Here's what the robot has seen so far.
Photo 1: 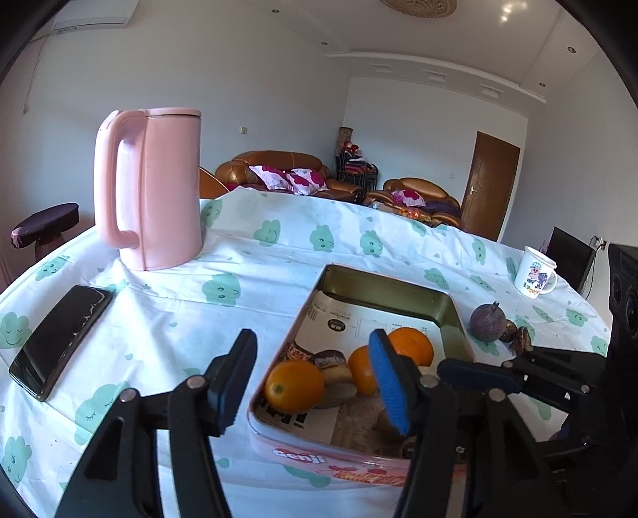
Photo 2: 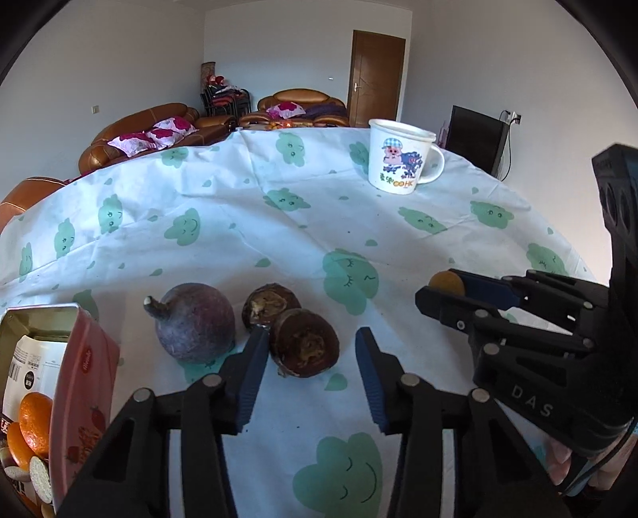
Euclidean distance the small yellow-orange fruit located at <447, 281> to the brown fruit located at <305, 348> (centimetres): 9
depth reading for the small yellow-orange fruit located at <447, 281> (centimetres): 14
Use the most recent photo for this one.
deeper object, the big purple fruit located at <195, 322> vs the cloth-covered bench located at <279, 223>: cloth-covered bench
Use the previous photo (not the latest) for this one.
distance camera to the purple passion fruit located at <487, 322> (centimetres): 23
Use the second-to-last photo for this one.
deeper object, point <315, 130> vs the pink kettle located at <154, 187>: point <315, 130>
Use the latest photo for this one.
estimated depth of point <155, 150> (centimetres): 174
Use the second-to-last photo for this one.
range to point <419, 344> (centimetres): 18
